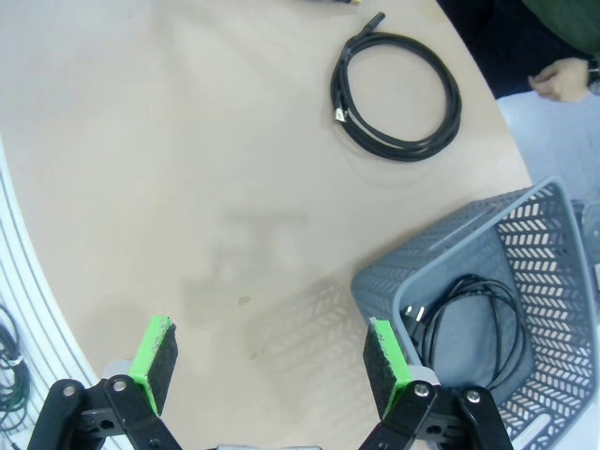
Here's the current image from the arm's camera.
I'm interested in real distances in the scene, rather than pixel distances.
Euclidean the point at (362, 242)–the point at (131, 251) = 23.6 cm
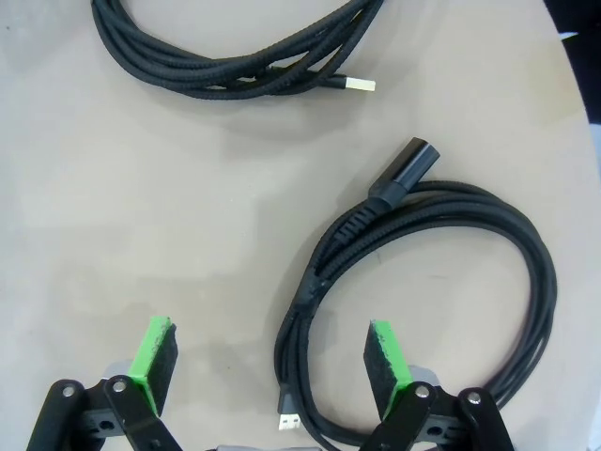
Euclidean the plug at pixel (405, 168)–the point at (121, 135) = 12.8 cm
